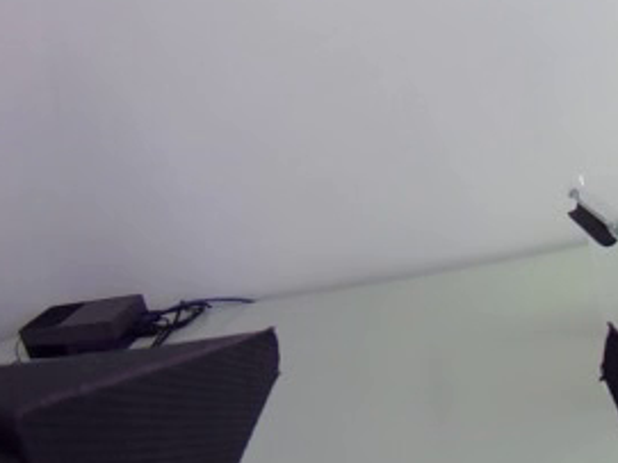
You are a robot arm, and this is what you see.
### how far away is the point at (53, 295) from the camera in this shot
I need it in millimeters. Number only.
990

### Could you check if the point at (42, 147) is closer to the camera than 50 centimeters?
No

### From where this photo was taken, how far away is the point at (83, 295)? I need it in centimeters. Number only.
97

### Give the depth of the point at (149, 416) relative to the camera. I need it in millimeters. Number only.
73

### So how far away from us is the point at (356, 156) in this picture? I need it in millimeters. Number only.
782

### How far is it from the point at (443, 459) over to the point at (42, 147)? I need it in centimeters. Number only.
88

